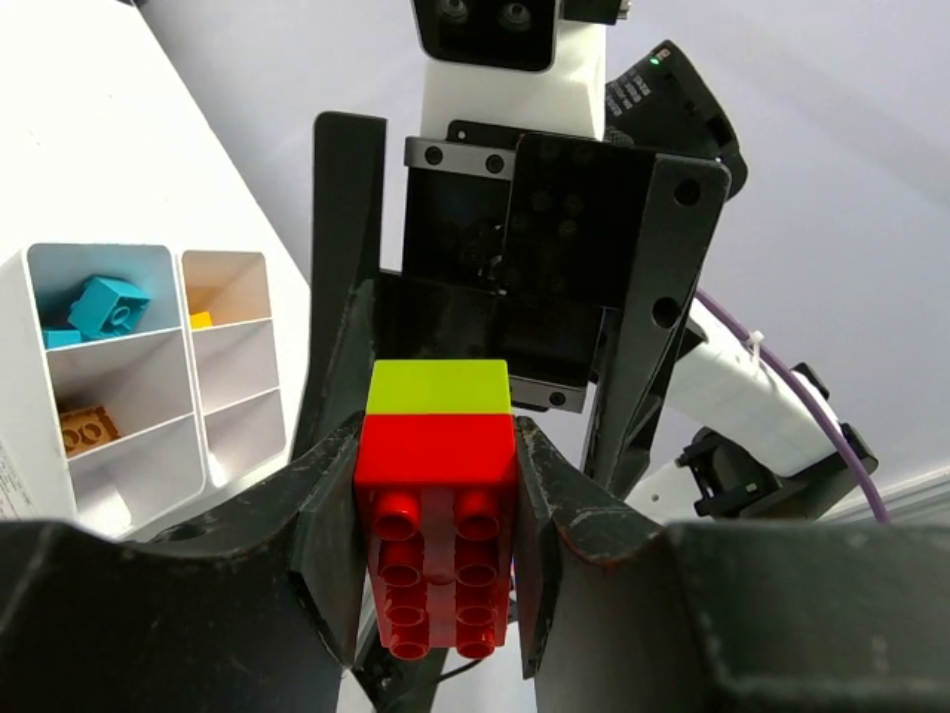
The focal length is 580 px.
From where the picture was taken, the red lego at (438,520) is about 11.4cm away.
Between the lime green lego at (440,388) and the cyan lego at (104,305), the one lying at greater depth is the cyan lego.
The z-distance from the camera to the bins at (30,401) is 28.1cm.
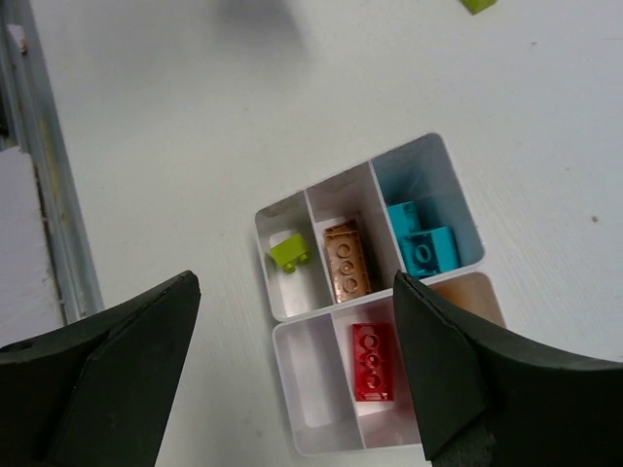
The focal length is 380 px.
From where the picture was taken, the red brick at (373,361) is about 33.0cm away.
Between the lime brick at (290,252) and the metal table rail at (44,194), the one lying at greater depth is the metal table rail.
The z-distance from the camera to the orange brick at (347,257) is 34.9cm.
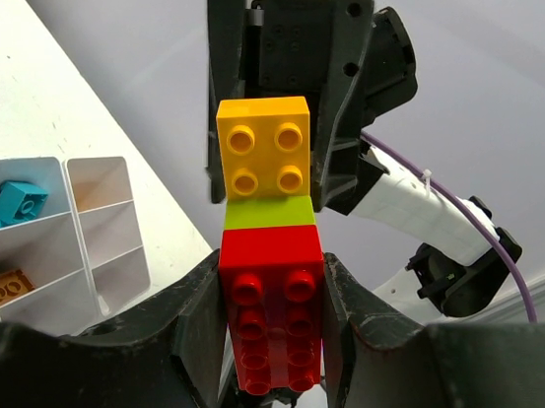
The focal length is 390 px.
From where the picture was taken, the orange brick at (6,285) is about 35.8cm away.
The z-distance from the camera to the red brick at (272,311) is 12.9cm.
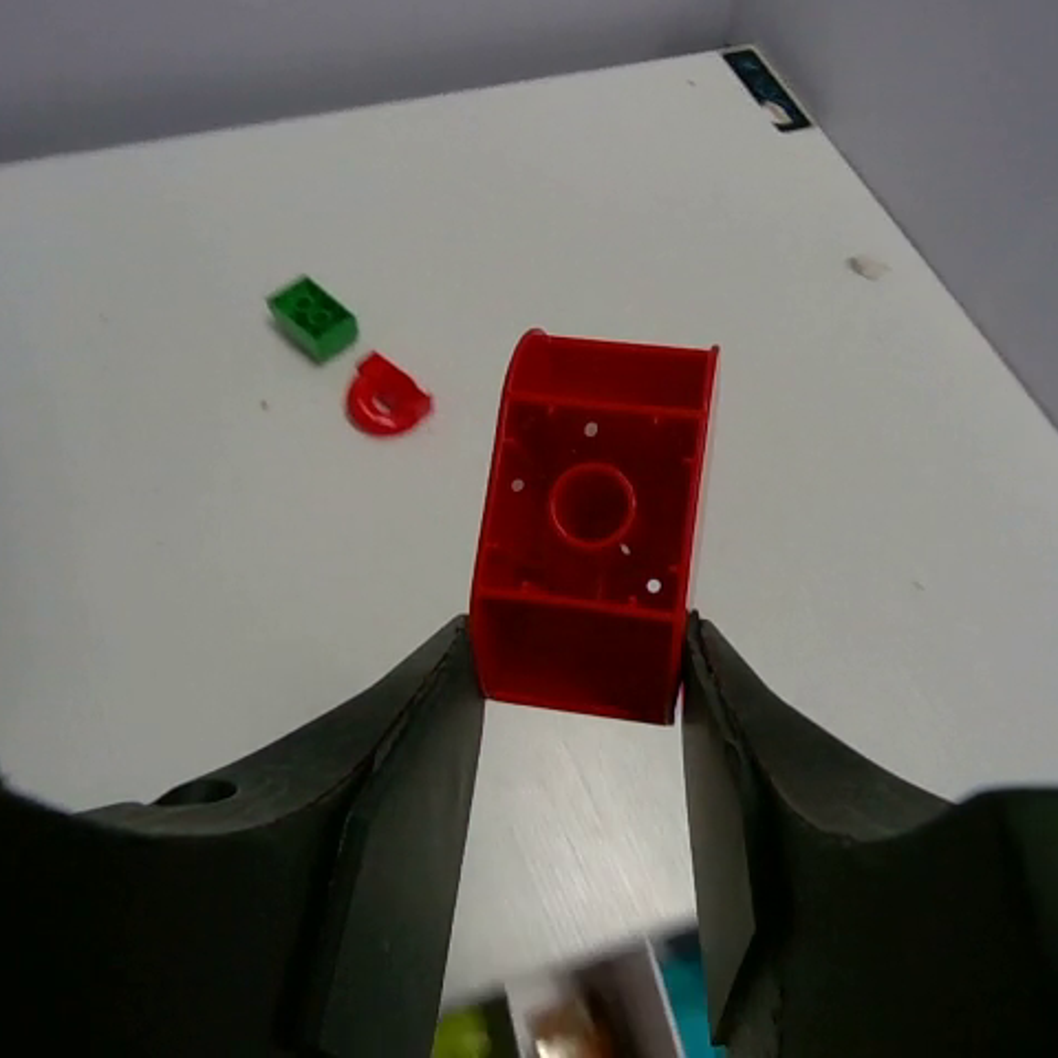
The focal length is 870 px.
From where the picture was taken, the red brick at (587,519) is about 13.9cm away.
The z-distance from the camera to the green brick at (311,316) is 52.8cm.
